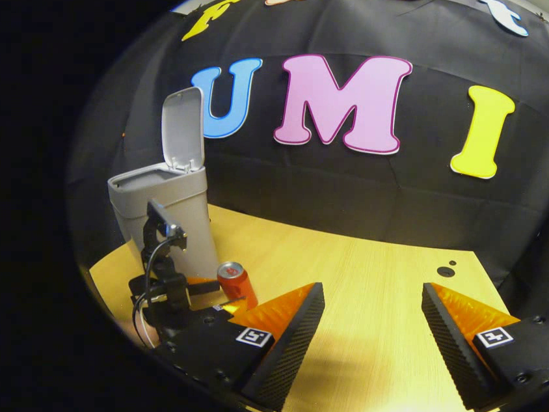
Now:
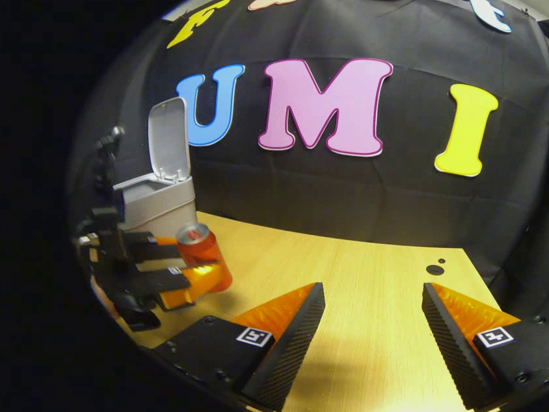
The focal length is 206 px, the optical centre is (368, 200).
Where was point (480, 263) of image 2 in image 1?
[490, 266]
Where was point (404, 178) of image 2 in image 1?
[420, 178]
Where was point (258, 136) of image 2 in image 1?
[274, 130]
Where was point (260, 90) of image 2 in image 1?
[277, 84]
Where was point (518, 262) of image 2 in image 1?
[527, 268]
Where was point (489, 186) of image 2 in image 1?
[503, 189]
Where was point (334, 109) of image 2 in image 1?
[352, 105]
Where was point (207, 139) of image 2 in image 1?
[221, 131]
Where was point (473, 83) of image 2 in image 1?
[491, 85]
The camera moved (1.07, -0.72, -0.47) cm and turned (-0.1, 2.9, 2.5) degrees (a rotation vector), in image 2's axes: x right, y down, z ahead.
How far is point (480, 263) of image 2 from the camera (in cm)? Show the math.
Same point in image 1: (490, 266)
Lens distortion: too large to triangulate
Depth ≈ 73.9 cm
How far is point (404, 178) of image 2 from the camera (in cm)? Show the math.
Same point in image 1: (420, 178)
Lens distortion: small
Without the rotation = (420, 178) rotated by (0.1, -2.9, -2.5) degrees = (408, 176)
Disparity in x = 408 − 404 = 4 px, too small to triangulate
Depth ≈ 57.4 cm
